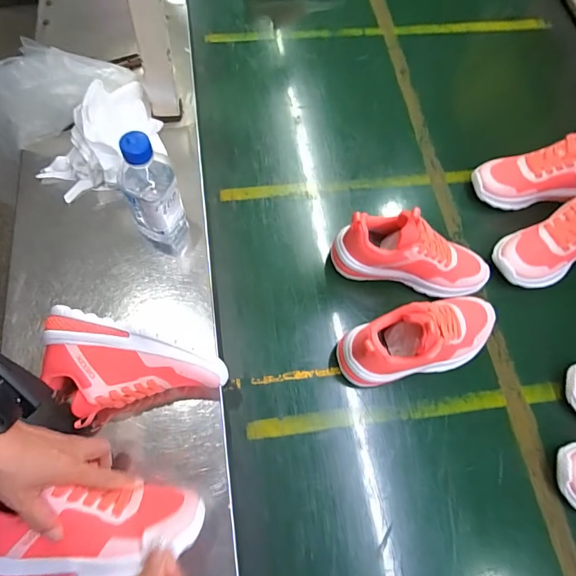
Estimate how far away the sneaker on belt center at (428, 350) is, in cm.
49.0
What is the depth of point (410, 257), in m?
0.498
